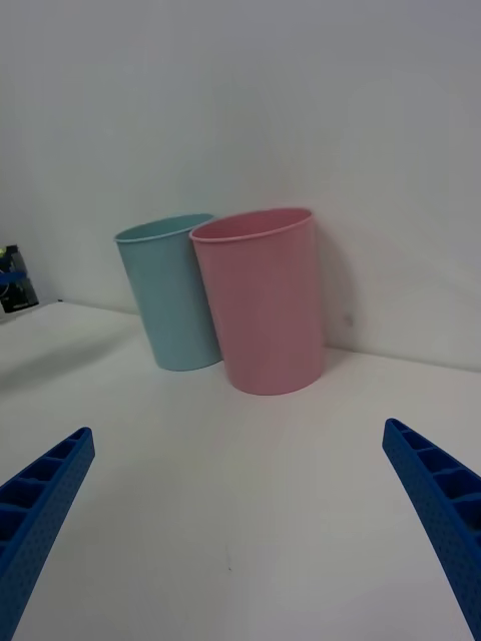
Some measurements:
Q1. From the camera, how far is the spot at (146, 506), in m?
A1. The camera is 0.401 m from the spot at (146, 506).

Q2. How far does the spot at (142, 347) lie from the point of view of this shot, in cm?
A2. About 76.0 cm from the camera.

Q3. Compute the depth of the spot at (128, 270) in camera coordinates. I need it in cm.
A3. About 58.2 cm from the camera.

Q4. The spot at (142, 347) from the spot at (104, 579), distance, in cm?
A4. My estimate is 46.5 cm.

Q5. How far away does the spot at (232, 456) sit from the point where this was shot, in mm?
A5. That's 447 mm.

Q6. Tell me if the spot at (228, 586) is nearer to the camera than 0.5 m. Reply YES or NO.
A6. YES

